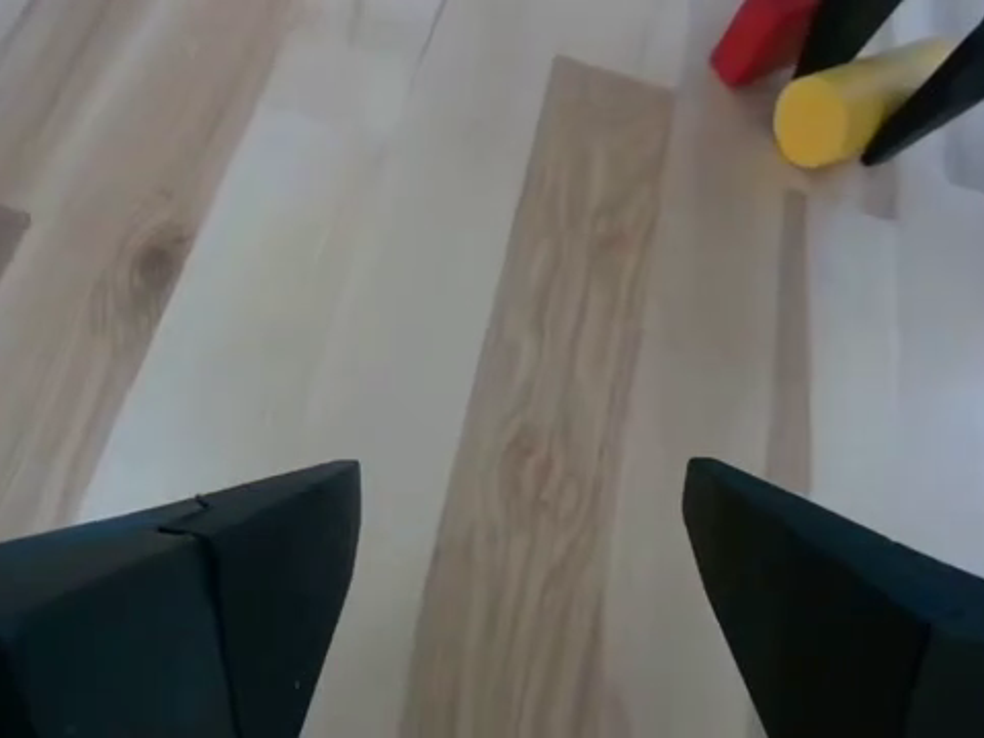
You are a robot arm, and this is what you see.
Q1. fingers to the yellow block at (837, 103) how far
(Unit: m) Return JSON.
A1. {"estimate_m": 0.185}

